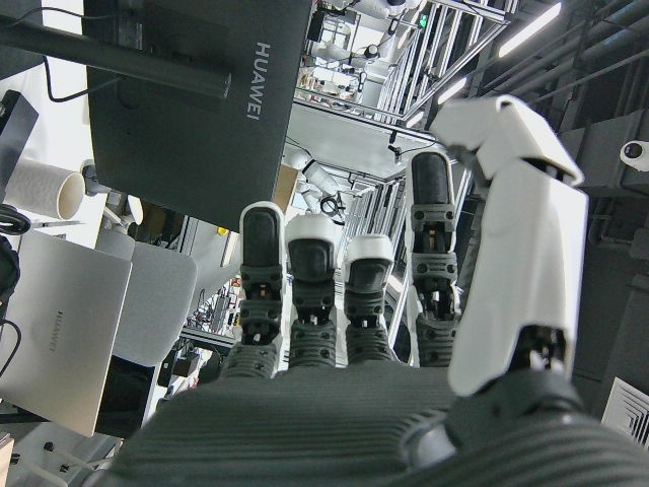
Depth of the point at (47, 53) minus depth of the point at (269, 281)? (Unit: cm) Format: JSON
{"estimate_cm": 39.4}
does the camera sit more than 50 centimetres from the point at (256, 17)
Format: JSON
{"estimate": true}
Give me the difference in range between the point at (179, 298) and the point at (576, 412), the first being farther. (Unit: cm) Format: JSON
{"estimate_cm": 167.0}
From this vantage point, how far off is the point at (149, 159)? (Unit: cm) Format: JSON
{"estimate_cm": 76.5}
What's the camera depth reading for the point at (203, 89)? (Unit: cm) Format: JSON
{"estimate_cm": 60.2}
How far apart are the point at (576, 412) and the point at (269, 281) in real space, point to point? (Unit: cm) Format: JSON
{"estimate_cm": 12.5}
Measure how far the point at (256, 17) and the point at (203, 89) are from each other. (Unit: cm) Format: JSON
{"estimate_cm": 11.7}
